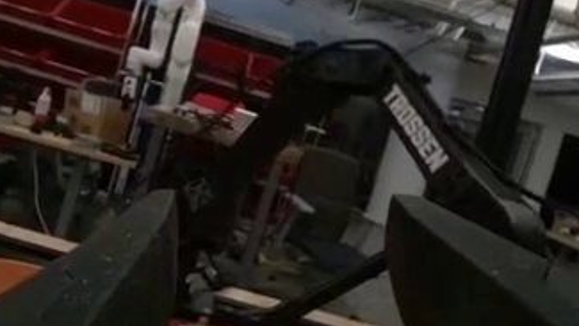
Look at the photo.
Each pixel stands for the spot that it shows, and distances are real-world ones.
the spot at (469,198) distance from the spot at (382,48): 0.17 m
lens-to-spot at (414,38) distance: 5.14 m
the spot at (123,177) vs the spot at (469,198) closest: the spot at (469,198)
lens-to-spot at (88,182) distance: 3.30 m
more distant: the spot at (382,48) or the spot at (95,287): the spot at (382,48)
